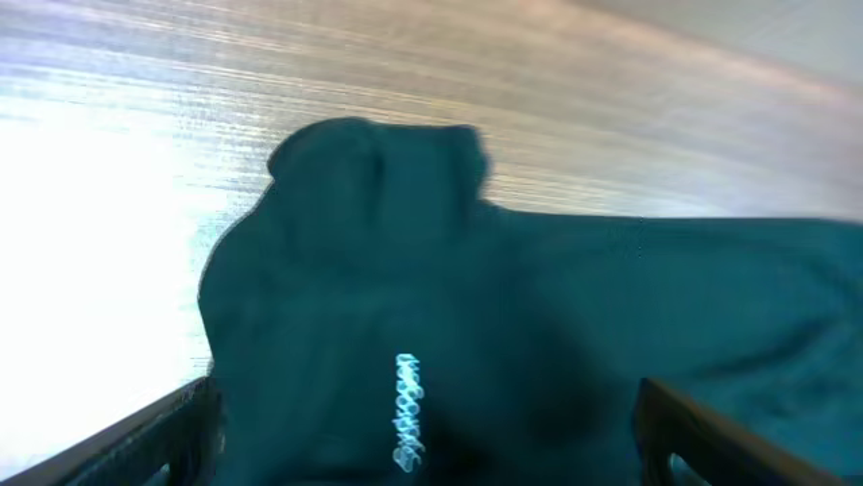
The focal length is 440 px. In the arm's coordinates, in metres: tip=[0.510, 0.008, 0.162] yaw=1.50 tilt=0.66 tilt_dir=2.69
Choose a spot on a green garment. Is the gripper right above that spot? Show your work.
Green garment: pixel (544, 308)
Spot straight below the gripper: (352, 344)
Gap right in the image ≈ 0.125 m
Gap up in the image ≈ 0.021 m
Image right, in the arm's axes = (cos(yaw), sin(yaw)) = (cos(1.50), sin(1.50)) = (0.071, 0.997)
Image up, in the arm's axes = (-sin(yaw), cos(yaw)) = (-0.997, 0.071)
Move = gap right × image right + gap up × image up = 0.125 × (0.071, 0.997) + 0.021 × (-0.997, 0.071) = (-0.012, 0.126) m
New position = tip + move = (0.510, 0.008) + (-0.012, 0.126) = (0.498, 0.134) m
Length of the move = √((-0.012)² + 0.126²) = 0.127 m
Lined up (within 0.02 m)? 0.127 ≥ 0.02, so no
